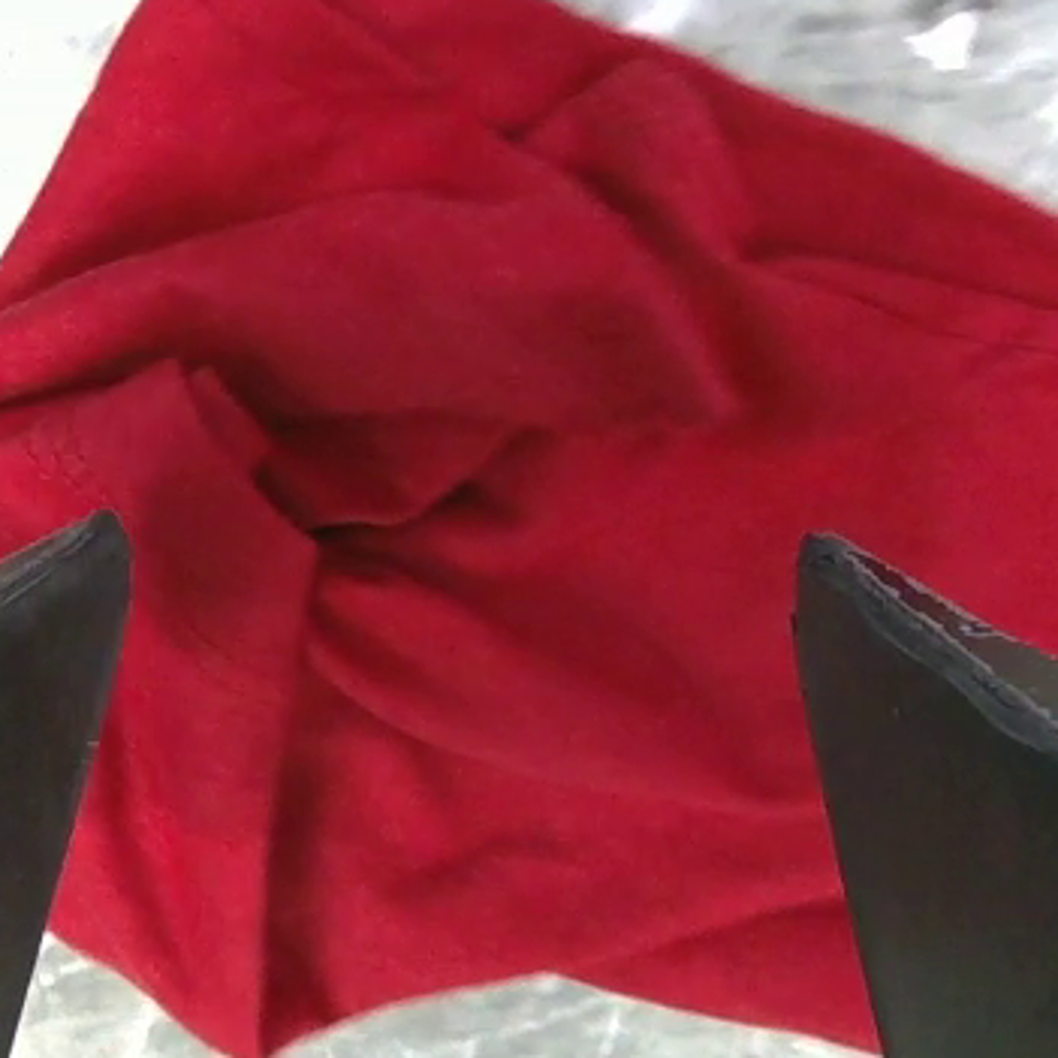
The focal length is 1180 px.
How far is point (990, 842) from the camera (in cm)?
8.9
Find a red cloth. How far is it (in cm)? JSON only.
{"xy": [465, 333], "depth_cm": 19.2}
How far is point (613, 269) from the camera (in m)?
0.191
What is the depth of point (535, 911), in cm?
23.5
